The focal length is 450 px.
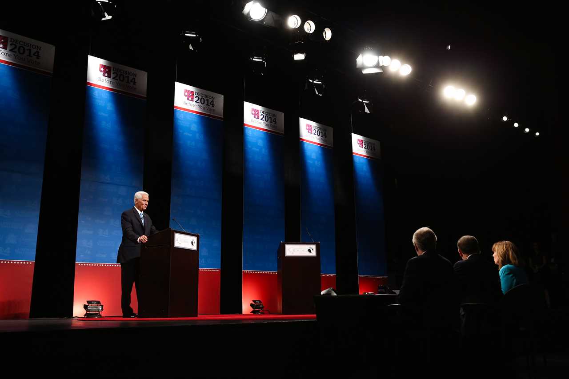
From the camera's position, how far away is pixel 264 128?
23.7 feet

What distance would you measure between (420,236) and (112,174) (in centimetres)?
415

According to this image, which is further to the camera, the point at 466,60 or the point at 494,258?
the point at 466,60

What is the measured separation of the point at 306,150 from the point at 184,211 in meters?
2.56

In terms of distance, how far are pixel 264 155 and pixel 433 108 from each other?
3.03 meters

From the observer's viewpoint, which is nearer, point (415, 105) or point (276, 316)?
point (276, 316)

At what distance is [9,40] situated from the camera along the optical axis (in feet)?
16.5

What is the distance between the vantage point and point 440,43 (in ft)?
19.9

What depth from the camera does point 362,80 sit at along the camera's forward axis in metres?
7.06

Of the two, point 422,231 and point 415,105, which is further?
point 415,105

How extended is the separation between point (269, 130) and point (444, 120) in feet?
11.1

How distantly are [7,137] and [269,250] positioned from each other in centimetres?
374

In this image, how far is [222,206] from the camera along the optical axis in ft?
22.3

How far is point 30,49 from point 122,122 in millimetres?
1279

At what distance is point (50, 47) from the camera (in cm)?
533

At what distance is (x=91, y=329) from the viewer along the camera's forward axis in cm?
203

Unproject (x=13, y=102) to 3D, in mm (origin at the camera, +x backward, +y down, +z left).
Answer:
(-4988, -960, 3000)

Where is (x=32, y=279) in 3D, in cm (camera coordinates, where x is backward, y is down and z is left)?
(-484, 97, 271)

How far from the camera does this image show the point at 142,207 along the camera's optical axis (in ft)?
15.2

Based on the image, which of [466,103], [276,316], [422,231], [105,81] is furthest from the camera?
[466,103]

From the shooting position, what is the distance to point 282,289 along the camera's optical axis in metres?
5.11

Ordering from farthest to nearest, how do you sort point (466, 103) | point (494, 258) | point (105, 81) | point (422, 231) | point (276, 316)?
point (466, 103) → point (105, 81) → point (276, 316) → point (494, 258) → point (422, 231)

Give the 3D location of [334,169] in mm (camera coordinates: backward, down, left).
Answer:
(-8289, -376, -920)
